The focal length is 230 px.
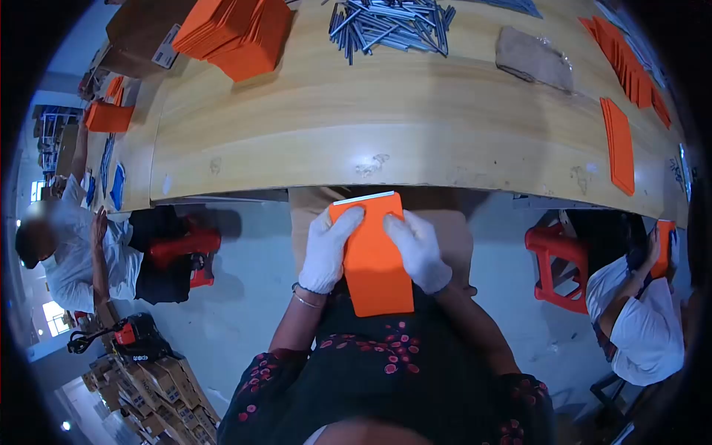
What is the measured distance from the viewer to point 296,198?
0.504 meters

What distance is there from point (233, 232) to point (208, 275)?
343mm

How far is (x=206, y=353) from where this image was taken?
1.371 m

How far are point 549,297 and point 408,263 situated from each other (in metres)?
1.019

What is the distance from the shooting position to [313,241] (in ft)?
1.040

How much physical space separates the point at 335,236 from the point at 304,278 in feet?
0.254

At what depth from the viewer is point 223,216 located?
3.798ft

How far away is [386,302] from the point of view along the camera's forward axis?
343mm

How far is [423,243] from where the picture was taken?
285mm

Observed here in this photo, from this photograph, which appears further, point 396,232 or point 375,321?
point 375,321

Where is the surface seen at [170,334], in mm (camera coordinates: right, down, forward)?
(-1736, 929, 1460)

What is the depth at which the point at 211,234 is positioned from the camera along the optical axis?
1.179 m

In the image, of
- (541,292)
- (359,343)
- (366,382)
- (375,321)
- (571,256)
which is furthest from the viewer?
(541,292)

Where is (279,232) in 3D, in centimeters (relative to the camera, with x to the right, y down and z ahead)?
(-38.4, -1.1, 110.2)

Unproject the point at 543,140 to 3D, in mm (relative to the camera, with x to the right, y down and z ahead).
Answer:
(304, -154, 256)

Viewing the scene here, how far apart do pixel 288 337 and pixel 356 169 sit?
28.1 cm

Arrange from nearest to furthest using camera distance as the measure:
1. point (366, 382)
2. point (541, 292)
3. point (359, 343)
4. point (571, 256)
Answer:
point (366, 382), point (359, 343), point (571, 256), point (541, 292)

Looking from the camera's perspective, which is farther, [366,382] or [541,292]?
[541,292]

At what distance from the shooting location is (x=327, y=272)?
30.9cm

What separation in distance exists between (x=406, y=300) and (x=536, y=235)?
930 millimetres

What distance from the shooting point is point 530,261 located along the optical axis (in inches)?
35.19

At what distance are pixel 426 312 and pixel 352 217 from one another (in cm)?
19.3
